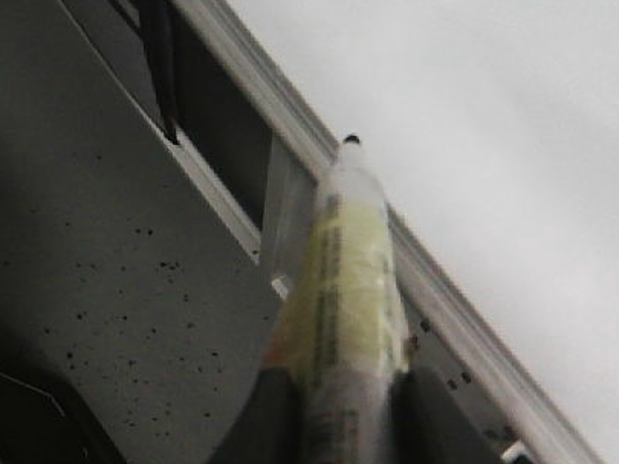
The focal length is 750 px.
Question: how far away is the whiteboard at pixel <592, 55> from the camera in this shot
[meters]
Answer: around 0.242 meters

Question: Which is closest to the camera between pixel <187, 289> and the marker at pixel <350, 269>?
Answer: the marker at pixel <350, 269>

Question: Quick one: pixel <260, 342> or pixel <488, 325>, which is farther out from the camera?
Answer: pixel <260, 342>

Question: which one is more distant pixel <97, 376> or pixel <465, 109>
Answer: pixel <97, 376>

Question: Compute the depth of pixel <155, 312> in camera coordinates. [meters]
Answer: around 1.126 meters

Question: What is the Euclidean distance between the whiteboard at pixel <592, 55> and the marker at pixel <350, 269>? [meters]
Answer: around 0.157 meters

